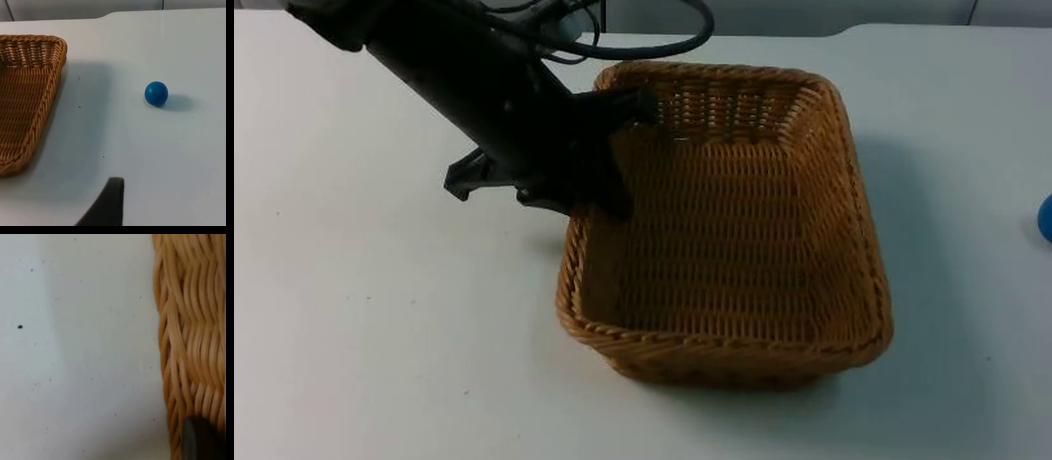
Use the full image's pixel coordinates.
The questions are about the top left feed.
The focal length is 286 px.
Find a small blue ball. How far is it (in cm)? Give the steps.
Location: (155, 93)
Opposite edges: (151, 105), (160, 82)
Apparent span = √((160 − 151)² + (105 − 82)²) = 25 px
True span ≈ 4.4 cm
Distance from the camera = focal length × true span / apparent span = 286 × 4.4 / 25 = 50.3 cm
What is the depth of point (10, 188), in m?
0.427
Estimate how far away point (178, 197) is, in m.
0.409
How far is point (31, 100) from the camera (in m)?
0.527
